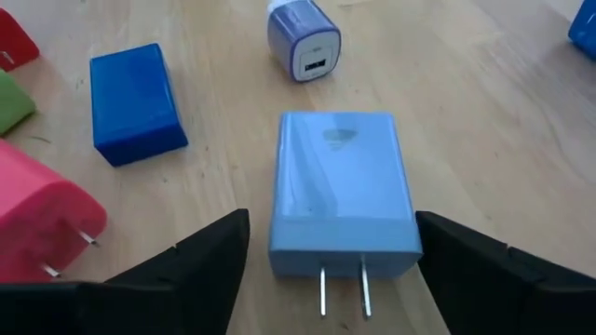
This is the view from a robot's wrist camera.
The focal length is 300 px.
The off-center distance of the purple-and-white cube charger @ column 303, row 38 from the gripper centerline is 1 cm left.
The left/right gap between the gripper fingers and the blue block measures 8 cm left.
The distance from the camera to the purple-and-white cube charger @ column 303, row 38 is 14 cm.
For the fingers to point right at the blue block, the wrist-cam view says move up.
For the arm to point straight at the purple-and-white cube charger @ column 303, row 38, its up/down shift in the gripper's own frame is 6 cm up.
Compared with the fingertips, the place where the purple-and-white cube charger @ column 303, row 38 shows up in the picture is higher.
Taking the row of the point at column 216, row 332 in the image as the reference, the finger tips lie above it.
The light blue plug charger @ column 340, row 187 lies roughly 2 cm from the fingertips.
